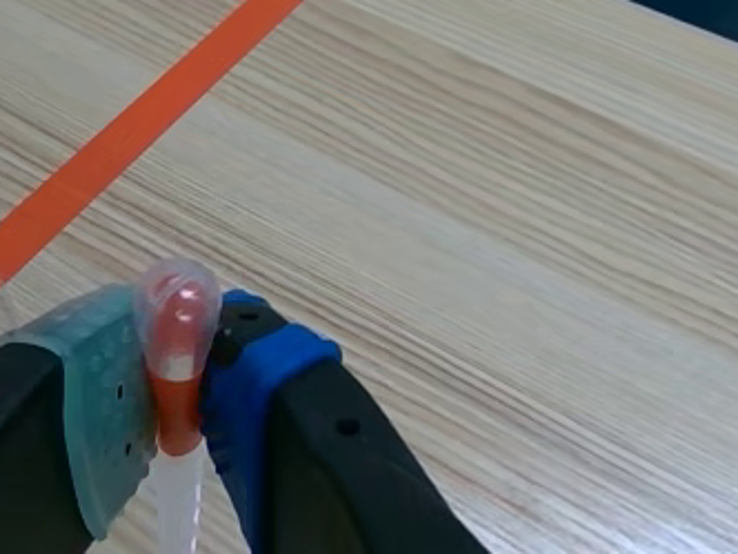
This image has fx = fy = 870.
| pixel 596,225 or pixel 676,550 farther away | Pixel 596,225 |
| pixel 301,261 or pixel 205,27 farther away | Pixel 205,27 |
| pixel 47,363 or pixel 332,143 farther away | Pixel 332,143 |
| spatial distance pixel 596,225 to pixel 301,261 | 10.5cm |
